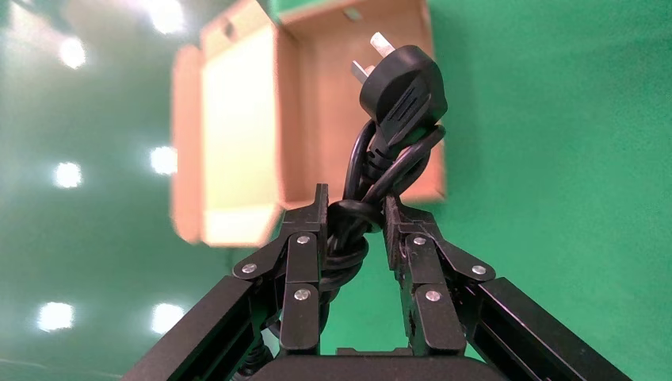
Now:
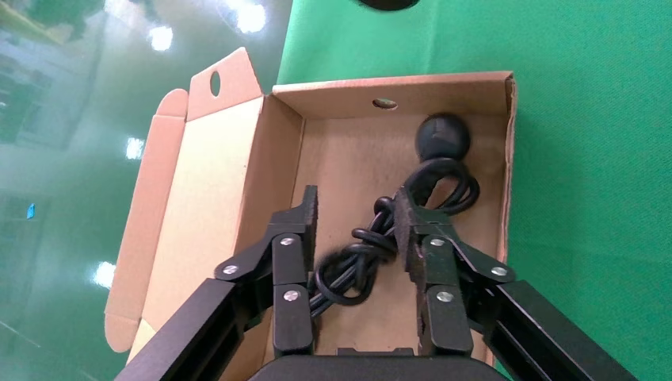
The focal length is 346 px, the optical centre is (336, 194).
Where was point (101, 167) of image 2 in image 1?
[132, 134]
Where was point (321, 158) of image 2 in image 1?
[319, 73]
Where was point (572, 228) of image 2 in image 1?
[472, 71]
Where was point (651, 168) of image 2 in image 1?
[502, 30]
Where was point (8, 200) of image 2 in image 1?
[40, 187]
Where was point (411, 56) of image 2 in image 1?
out of view
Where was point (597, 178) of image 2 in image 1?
[479, 42]
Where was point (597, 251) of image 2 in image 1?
[486, 78]
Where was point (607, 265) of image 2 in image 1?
[492, 84]
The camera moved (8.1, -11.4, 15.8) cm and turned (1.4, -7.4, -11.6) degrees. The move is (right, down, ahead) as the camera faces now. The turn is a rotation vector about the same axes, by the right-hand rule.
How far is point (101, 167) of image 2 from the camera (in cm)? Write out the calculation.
Match in image 1: (132, 134)
Lens distortion: small
Corrected for the turn = (132, 134) rotated by (-1.4, 7.4, 11.6) degrees = (203, 113)
Shift in x = 203 - 101 = 102 px
Pixels from centre = 203 - 336 = -133 px
Depth = (focal length × move right - pixels from centre × move ahead) / shift = (346 × 8.1 - (-133) × 15.8) / 102 = (2802.6 - (-2101.4)) / 102 = 4904 / 102 = 48.1 cm
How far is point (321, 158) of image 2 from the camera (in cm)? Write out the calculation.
Match in image 1: (319, 73)
Lens distortion: small
Corrected for the turn = (319, 73) rotated by (-1.4, 7.4, 11.6) degrees = (387, 85)
Shift in y = 85 - 158 = -73 px
Pixels from centre = 85 - 194 = -109 px
Depth = (focal length × move down - pixels from centre × move ahead) / shift = (346 × (-11.4) - (-109) × 15.8) / (-73) = (-3944.4 - (-1722.2)) / (-73) = -2222.2 / (-73) = 30.4 cm
